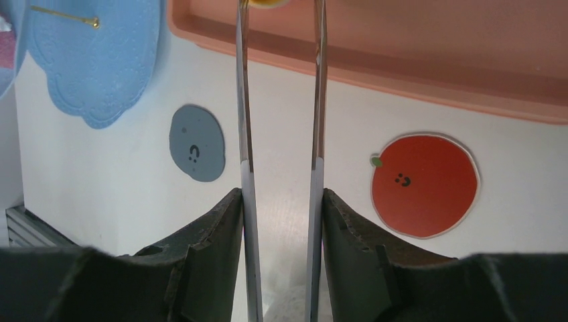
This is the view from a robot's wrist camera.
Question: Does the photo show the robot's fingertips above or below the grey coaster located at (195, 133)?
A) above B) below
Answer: B

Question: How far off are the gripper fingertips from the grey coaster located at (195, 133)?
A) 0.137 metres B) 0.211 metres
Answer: B

